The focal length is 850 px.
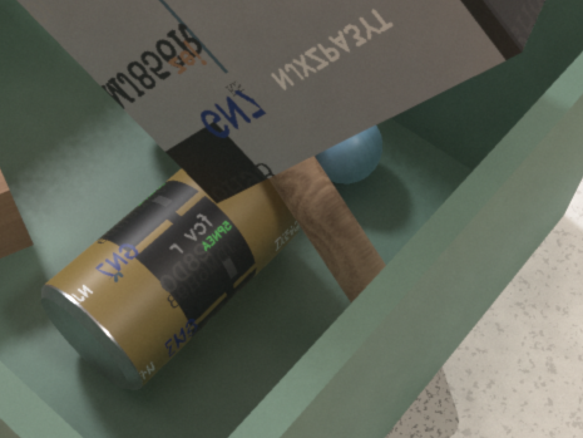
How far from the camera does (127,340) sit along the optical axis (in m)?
0.380

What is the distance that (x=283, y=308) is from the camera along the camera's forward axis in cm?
45.2

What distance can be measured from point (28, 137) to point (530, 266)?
303 millimetres

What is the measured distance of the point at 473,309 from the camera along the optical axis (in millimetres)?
410

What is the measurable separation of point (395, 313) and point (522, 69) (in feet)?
0.670

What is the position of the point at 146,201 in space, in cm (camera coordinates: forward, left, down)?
(42.1, 7.1, -0.9)

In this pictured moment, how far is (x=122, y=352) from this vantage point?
1.244 ft

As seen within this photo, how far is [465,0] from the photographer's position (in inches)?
9.74

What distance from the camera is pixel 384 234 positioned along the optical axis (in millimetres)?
479

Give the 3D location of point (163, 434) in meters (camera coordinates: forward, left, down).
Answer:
(0.414, 0.061, 0.104)

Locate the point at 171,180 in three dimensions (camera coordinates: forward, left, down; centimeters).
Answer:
(42.8, 6.0, -1.9)

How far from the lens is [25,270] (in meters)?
0.464

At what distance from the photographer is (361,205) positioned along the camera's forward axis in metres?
0.490

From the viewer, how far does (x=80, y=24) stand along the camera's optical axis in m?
0.326
